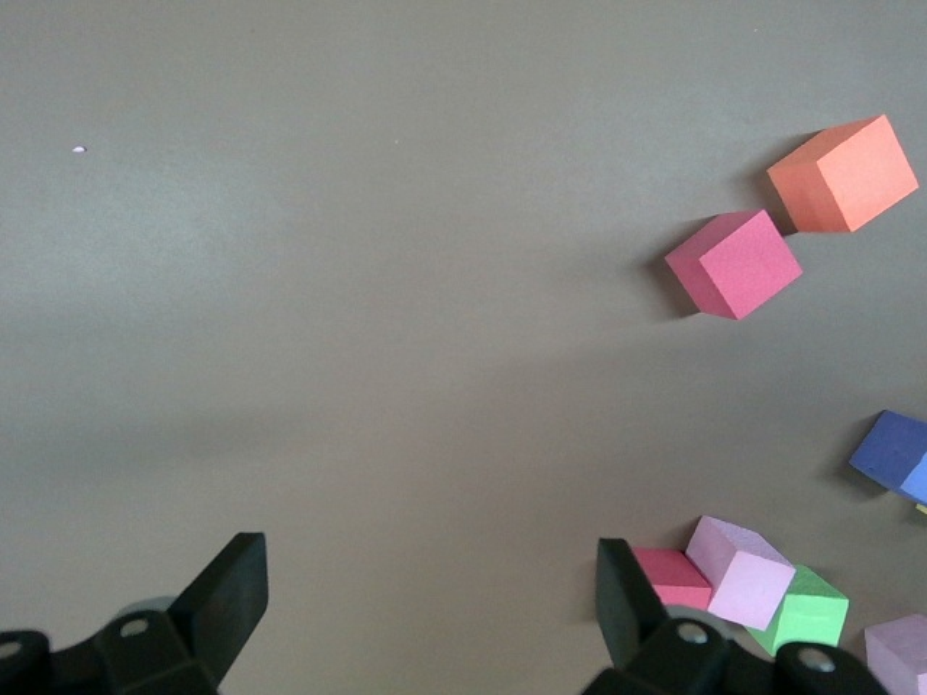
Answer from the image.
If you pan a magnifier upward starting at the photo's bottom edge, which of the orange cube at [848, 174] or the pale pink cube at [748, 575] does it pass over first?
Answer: the pale pink cube
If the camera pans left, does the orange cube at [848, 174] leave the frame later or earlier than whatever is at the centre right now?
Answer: earlier
